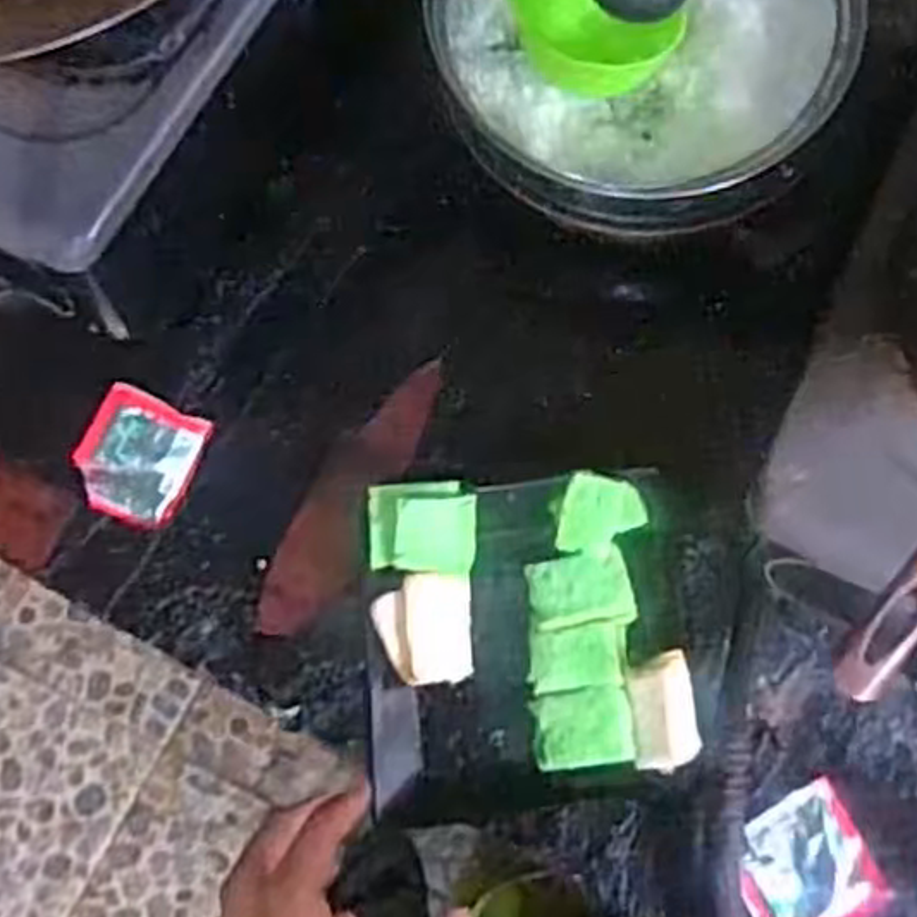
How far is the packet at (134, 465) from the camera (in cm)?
76.2
